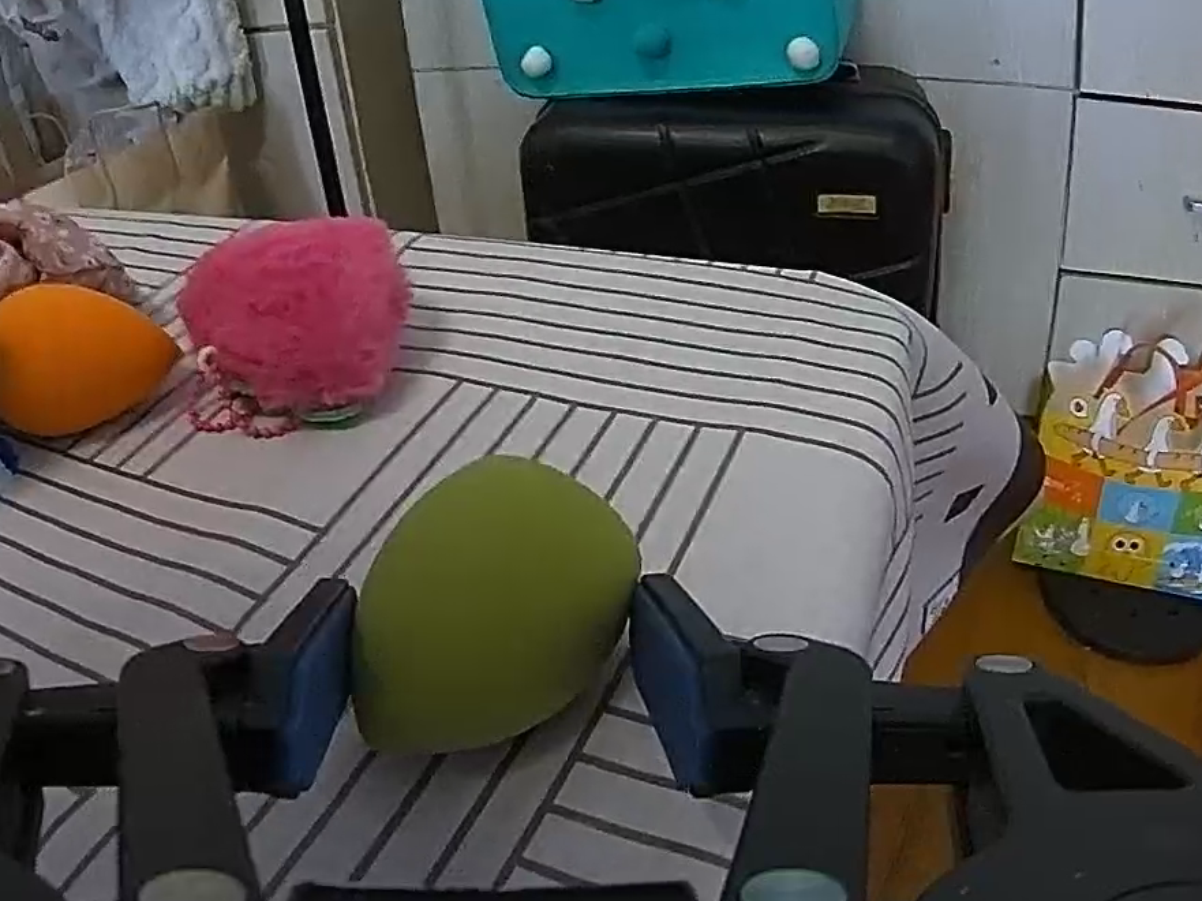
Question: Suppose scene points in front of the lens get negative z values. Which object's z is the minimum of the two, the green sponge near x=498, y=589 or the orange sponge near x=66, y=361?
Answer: The orange sponge

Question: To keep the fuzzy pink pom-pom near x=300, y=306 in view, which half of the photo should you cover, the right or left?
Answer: Right

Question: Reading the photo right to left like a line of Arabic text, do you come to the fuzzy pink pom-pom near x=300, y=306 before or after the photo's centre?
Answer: After

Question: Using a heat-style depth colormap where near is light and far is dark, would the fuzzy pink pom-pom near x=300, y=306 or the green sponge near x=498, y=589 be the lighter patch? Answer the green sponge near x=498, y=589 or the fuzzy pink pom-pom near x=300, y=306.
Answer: The green sponge

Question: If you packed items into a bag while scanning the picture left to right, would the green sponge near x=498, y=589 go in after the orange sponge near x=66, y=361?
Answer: Yes

